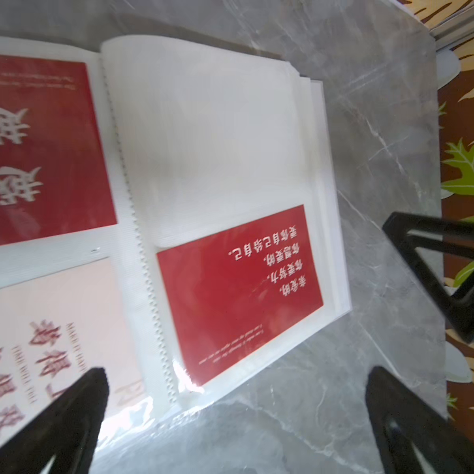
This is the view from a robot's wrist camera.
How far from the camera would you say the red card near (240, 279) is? I'd estimate 21.4 cm.
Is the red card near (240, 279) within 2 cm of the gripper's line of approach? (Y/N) N.
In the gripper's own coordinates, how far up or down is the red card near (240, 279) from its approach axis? The gripper should go 3.8 cm down.
